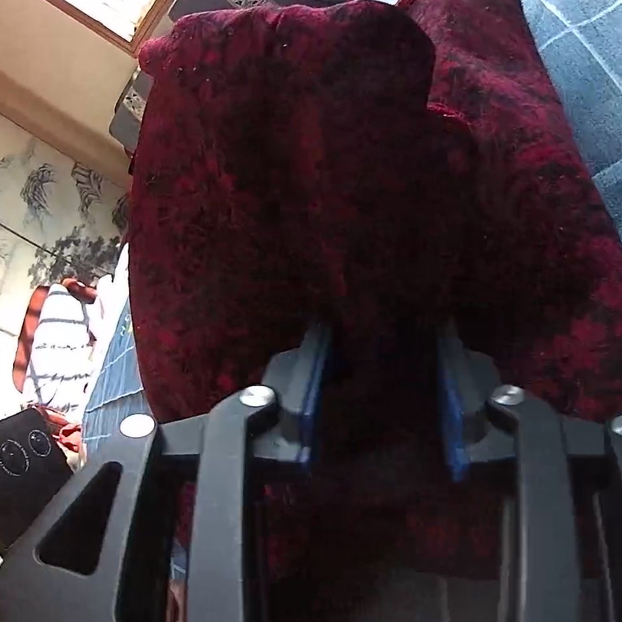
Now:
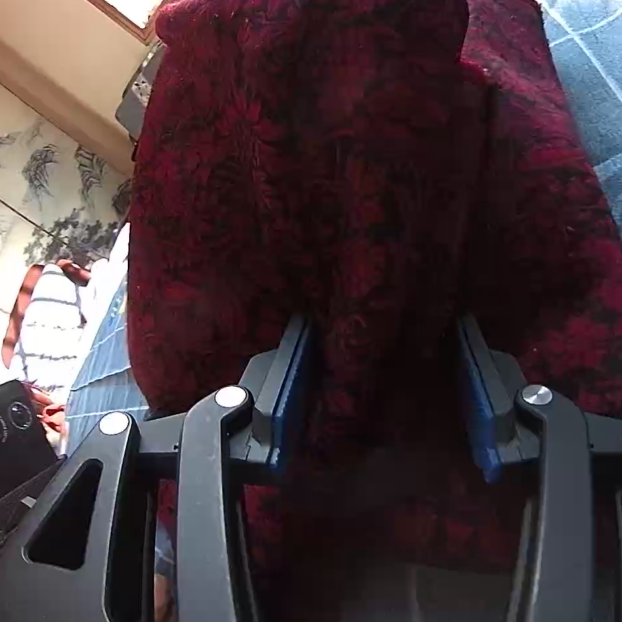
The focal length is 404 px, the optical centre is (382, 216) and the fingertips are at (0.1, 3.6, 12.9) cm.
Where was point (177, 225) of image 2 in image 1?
[173, 251]
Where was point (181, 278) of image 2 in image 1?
[182, 299]
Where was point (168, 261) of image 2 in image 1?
[167, 285]
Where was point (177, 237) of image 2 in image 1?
[173, 261]
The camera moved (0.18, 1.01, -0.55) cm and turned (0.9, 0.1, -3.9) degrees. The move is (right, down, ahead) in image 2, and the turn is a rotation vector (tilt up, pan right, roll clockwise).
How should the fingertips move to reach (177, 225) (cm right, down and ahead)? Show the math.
Same point in image 1: (173, 251)
Lens distortion: too large to triangulate
Estimated depth: about 11.6 cm
Right of the camera: about -6.5 cm
Down from the camera: about 0.3 cm
From the fingertips = (right, down, depth) - fingertips = (-6.5, 0.3, 11.6) - (0.1, 3.6, 12.9) = (-6.6, -3.3, -1.3) cm
Between the fingers? no
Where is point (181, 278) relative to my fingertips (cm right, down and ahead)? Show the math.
Same point in image 1: (182, 299)
Lens distortion: too large to triangulate
Estimated depth: about 11.7 cm
Right of the camera: about -6.5 cm
Down from the camera: about 2.0 cm
From the fingertips = (right, down, depth) - fingertips = (-6.5, 2.0, 11.7) - (0.1, 3.6, 12.9) = (-6.6, -1.6, -1.2) cm
Between the fingers? no
